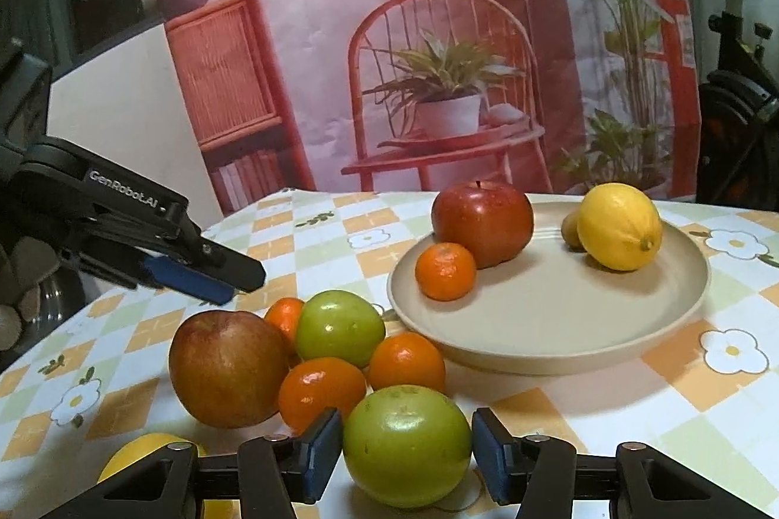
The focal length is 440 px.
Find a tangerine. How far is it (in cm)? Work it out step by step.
Pixel: (445, 268)
Edge pixels: (414, 272), (476, 272)
Size in pixels = 476 − 414 = 62 px
Real size ≈ 3.8 cm
Depth = focal length × real size ÷ size in pixels = 440 × 3.8 ÷ 62 = 27.0 cm
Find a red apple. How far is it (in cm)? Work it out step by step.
Pixel: (488, 218)
Edge pixels: (434, 232), (533, 214)
Size in pixels = √((533 − 434)² + (232 − 214)²) = 101 px
Real size ≈ 6.8 cm
Depth = focal length × real size ÷ size in pixels = 440 × 6.8 ÷ 101 = 29.6 cm
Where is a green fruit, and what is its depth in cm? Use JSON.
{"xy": [406, 439], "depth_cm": 12.5}
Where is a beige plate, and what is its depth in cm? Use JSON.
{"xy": [547, 311], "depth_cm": 24.9}
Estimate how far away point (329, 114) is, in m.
0.827
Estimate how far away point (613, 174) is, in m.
1.005
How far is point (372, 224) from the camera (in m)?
0.445
